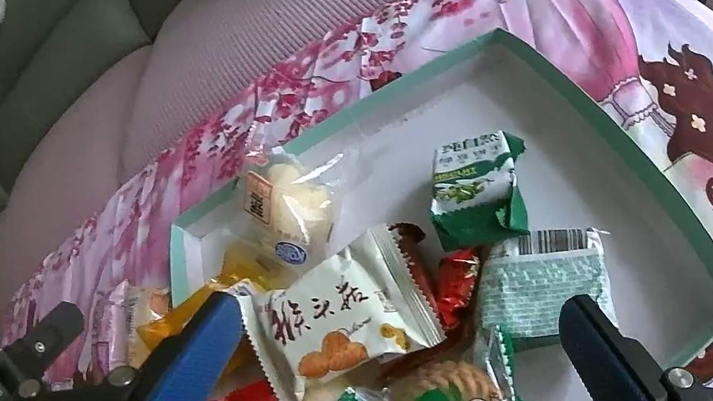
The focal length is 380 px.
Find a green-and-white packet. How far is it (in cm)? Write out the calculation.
Pixel: (478, 193)
Endpoints: (432, 193), (519, 188)
Apparent size = √((519 − 432)² + (193 − 188)²) = 87 px
Actual size ≈ 3.9 cm
Distance from the camera = focal length × actual size / apparent size = 380 × 3.9 / 87 = 17.0 cm
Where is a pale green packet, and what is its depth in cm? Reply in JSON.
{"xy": [546, 286], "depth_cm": 15.6}
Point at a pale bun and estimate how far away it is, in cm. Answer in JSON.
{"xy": [285, 199], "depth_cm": 21.0}
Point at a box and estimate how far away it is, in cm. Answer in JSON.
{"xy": [604, 123], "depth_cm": 19.3}
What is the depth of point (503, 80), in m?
0.259
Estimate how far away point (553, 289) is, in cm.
15.5
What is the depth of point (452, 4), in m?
0.327
